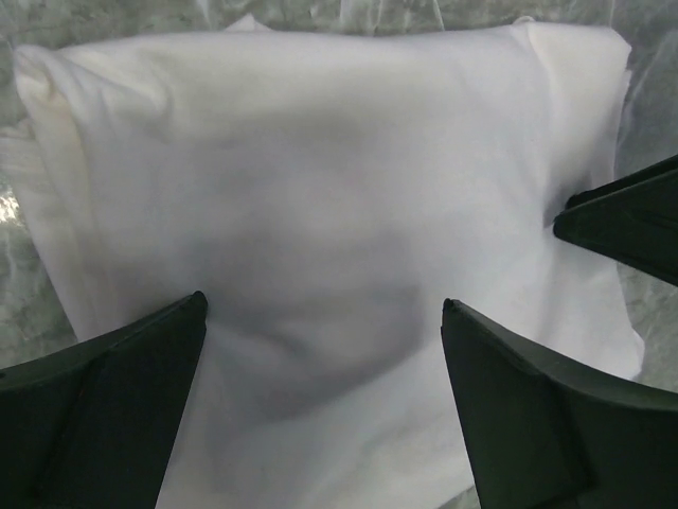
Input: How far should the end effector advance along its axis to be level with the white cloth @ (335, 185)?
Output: approx. 4.4cm
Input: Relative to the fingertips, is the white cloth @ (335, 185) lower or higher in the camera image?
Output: higher
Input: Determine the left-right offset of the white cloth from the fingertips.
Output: 0.4cm to the right
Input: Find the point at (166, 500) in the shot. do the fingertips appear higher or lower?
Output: higher
